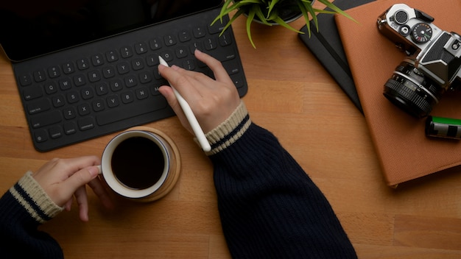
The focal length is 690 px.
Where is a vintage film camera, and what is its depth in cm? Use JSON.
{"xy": [420, 59], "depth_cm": 75.0}
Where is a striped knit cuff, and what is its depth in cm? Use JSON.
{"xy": [229, 130], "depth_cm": 76.8}
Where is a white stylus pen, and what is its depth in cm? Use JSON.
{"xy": [190, 116], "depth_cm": 74.7}
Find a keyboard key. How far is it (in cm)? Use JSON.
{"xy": [130, 111], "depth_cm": 79.6}
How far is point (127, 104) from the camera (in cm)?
79.6
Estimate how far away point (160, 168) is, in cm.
77.2
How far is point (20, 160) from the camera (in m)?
0.81
